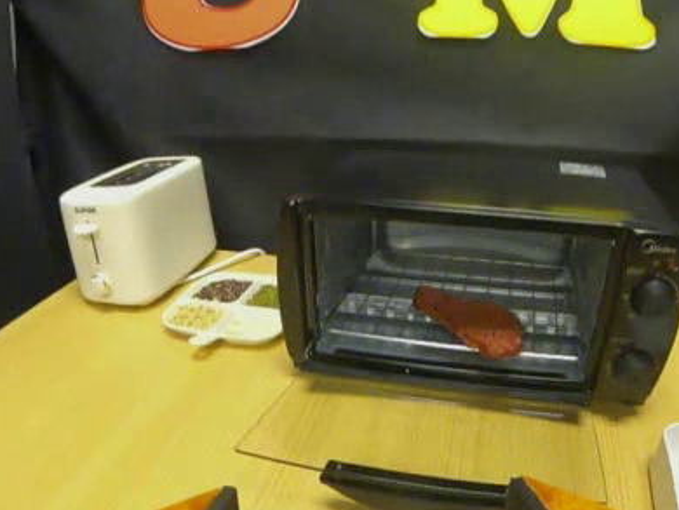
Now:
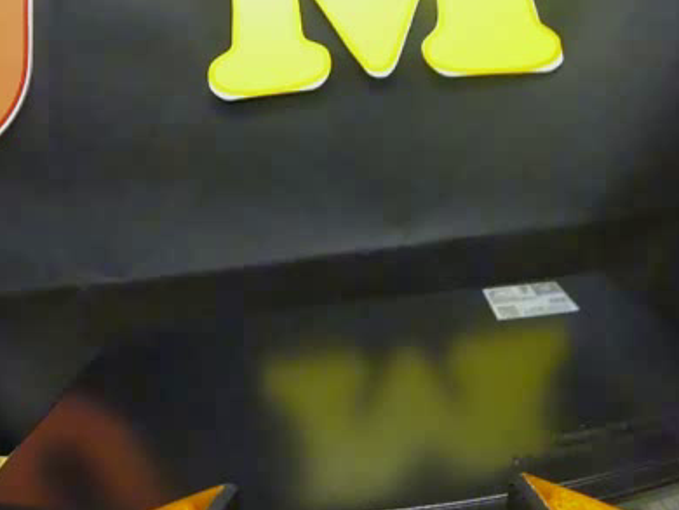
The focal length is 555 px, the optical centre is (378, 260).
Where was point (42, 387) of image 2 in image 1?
[264, 201]
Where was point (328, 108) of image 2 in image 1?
[492, 51]
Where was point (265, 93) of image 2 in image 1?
[453, 35]
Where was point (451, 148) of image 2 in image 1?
[567, 89]
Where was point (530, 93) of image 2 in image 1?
[629, 62]
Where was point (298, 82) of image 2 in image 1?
[475, 32]
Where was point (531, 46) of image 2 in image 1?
[634, 30]
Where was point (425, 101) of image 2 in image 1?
[557, 57]
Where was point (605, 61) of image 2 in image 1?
out of view
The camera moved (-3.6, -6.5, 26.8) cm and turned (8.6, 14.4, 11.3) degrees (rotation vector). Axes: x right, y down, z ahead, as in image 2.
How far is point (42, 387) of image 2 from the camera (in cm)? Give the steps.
Same point in image 1: (264, 201)
Lens distortion: too large to triangulate
Depth ≈ 45.2 cm
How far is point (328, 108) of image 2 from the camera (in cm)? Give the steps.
Same point in image 1: (492, 51)
Lens distortion: too large to triangulate
Depth ≈ 44.4 cm
